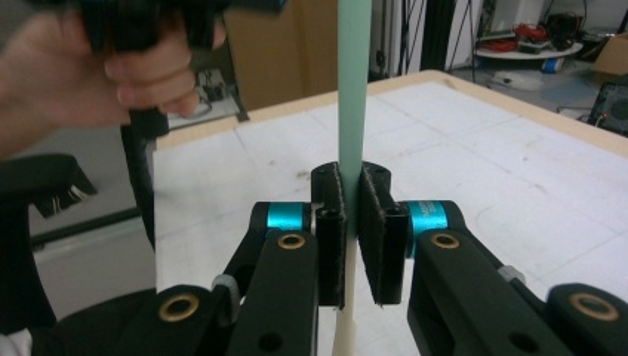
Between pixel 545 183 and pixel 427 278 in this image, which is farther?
pixel 545 183

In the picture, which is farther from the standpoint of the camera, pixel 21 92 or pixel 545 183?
pixel 545 183

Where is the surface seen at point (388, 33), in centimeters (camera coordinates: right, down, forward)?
(48.3, -92.8, 206.6)

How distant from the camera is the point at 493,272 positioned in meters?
0.060

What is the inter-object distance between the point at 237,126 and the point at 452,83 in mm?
437

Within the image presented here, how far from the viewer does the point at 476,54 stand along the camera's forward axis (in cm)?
250.1

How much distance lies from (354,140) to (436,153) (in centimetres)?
34.2

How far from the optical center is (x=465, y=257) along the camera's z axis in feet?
0.211

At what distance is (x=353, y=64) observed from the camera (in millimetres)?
83

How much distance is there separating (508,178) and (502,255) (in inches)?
4.66

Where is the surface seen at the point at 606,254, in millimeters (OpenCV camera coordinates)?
(236, 62, 258)

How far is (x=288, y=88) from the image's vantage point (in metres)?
1.921

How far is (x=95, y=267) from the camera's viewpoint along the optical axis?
1.098 meters

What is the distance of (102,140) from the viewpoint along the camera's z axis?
6.348ft

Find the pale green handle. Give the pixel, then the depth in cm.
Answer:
(353, 89), 8.6 cm

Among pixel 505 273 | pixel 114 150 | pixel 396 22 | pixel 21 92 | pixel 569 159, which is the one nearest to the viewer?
pixel 505 273

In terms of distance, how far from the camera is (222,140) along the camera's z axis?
1.577ft

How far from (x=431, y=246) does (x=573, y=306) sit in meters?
0.024
